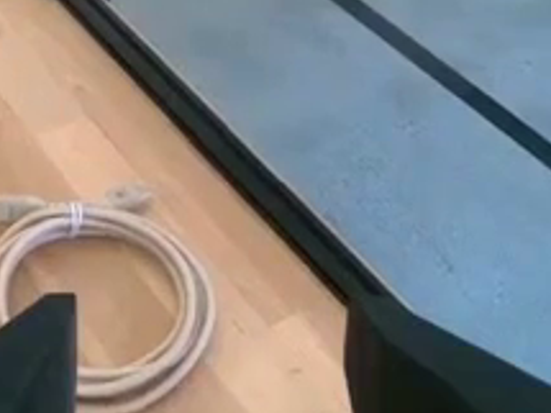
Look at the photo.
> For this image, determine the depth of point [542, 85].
85.2 in.
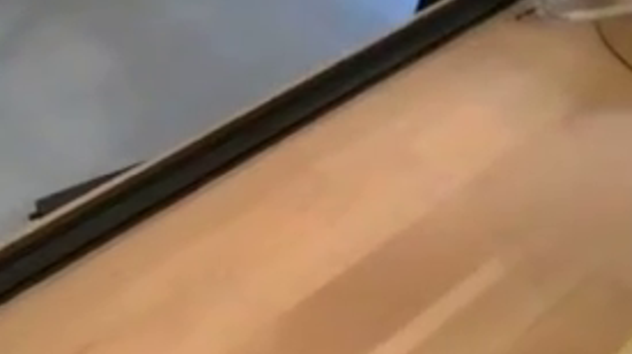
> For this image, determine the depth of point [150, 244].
17.0 in.
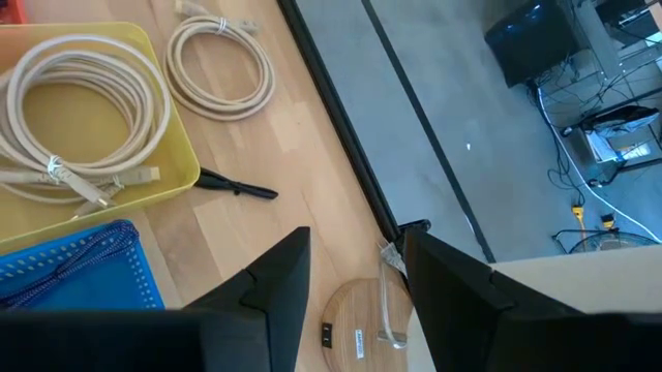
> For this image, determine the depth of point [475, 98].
88.4 in.
